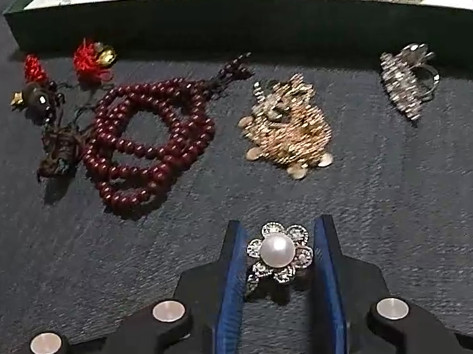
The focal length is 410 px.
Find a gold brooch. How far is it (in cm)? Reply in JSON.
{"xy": [288, 131], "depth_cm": 17.5}
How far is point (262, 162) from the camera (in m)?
0.166
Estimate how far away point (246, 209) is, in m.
0.150
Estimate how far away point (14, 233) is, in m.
0.146
